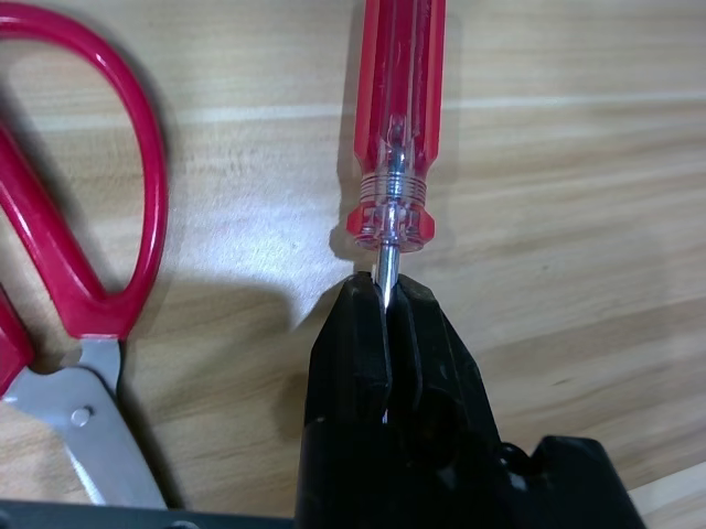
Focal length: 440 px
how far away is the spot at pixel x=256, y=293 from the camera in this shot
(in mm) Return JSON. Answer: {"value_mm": 124}
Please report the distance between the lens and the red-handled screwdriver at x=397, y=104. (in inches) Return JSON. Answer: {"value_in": 4.4}
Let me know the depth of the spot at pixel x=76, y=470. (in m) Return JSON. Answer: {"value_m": 0.108}
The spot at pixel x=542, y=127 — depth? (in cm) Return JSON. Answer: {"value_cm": 14.6}
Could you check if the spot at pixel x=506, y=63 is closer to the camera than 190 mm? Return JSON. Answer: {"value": true}
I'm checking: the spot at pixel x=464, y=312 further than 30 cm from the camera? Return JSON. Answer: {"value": false}
